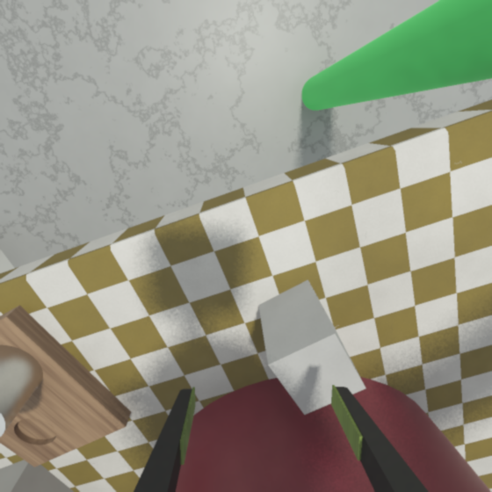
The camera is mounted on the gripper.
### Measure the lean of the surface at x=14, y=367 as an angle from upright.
0°

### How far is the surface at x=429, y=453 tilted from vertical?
6°

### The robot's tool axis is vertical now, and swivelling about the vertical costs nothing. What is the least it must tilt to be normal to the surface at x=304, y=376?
0°

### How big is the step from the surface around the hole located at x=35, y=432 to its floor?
0.3 cm

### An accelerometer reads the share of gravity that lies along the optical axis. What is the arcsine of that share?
67°

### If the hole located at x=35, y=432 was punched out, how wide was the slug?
2.4 cm

